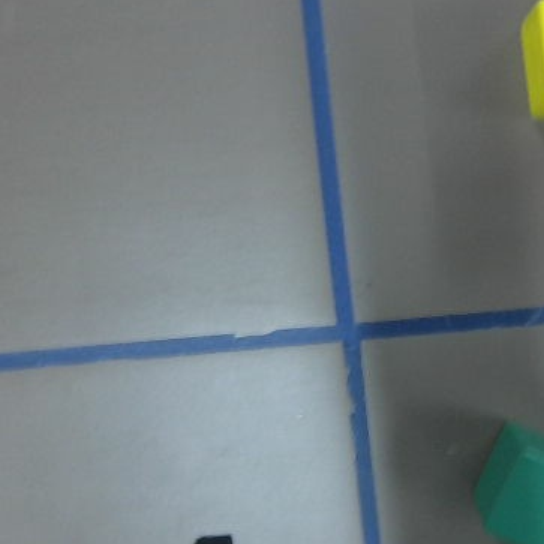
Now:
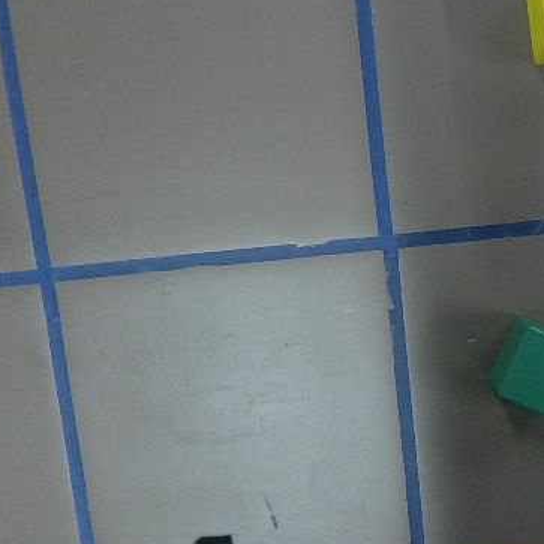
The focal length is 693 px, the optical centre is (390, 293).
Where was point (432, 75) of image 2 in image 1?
[404, 129]
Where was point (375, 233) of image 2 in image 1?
[332, 321]
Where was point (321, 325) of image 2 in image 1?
[266, 432]
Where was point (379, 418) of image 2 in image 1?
[338, 543]
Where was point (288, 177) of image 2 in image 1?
[224, 252]
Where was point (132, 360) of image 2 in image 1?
[34, 471]
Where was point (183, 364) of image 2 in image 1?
[97, 477]
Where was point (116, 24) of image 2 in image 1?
[4, 60]
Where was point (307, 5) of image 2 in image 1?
[247, 38]
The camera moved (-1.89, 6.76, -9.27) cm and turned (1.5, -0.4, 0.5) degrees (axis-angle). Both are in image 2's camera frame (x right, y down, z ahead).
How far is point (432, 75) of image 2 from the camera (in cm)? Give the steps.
Match in image 1: (404, 129)
Lens distortion: small
Corrected for the turn = (404, 129) rotated by (-1.5, 0.4, -0.5) degrees = (407, 148)
Parallax in y = 148 - 75 = 73 px
Pixels from centre = 148 - 293 = -145 px
Depth = (focal length · move down - pixels from centre · move ahead) / parallax = (693 · 6.76 - (-145) · (-9.27)) / 73 = (4684.68 - 1344.15) / 73 = 3340.53 / 73 = 45.8 cm
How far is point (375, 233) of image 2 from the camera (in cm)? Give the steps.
Match in image 1: (332, 321)
Lens distortion: small
Corrected for the turn = (332, 321) rotated by (-1.5, 0.4, -0.5) degrees = (337, 340)
Parallax in y = 340 - 233 = 107 px
Pixels from centre = 340 - 293 = 47 px
Depth = (focal length · move down - pixels from centre · move ahead) / parallax = (693 · 6.76 - 47 · (-9.27)) / 107 = (4684.68 - (-435.69)) / 107 = 5120.37 / 107 = 47.9 cm
